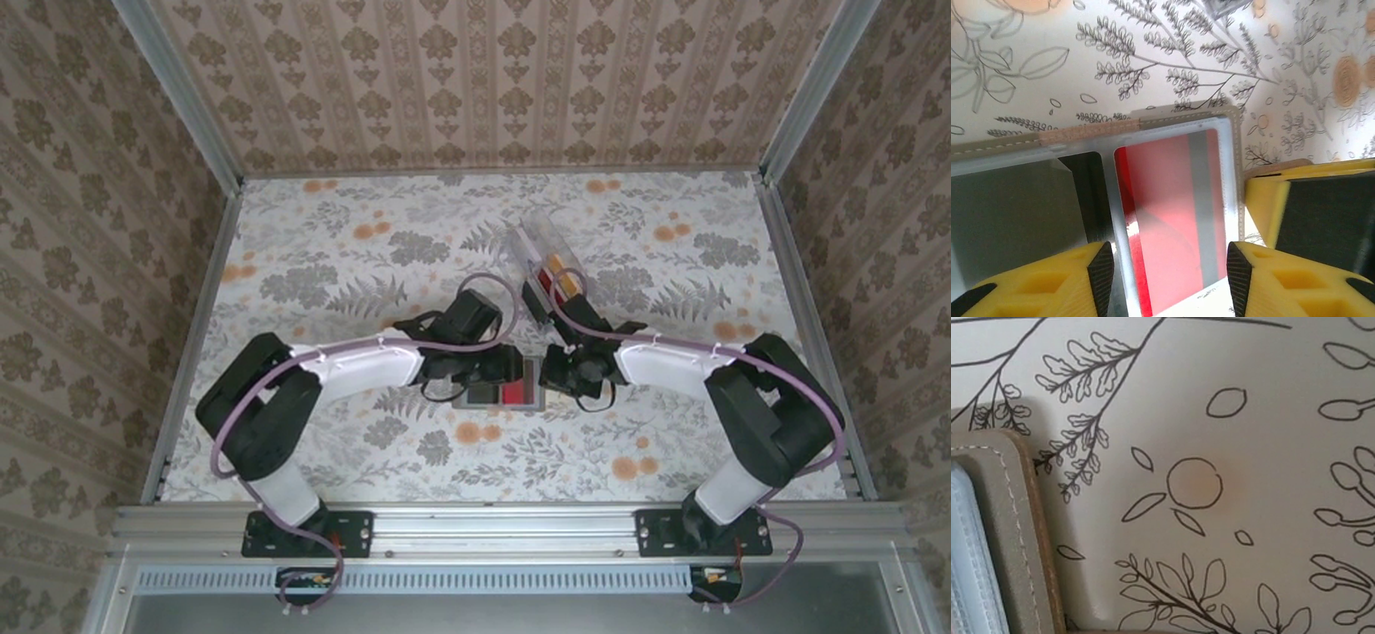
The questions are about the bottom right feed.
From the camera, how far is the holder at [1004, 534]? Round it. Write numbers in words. Eight centimetres.
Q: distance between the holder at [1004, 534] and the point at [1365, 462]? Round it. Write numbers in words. Six centimetres.
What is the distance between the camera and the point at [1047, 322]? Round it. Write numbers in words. Eight centimetres.
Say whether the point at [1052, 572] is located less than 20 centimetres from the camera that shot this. Yes.
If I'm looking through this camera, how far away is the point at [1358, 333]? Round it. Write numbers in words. Seven centimetres.
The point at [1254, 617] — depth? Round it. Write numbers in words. Eight centimetres.
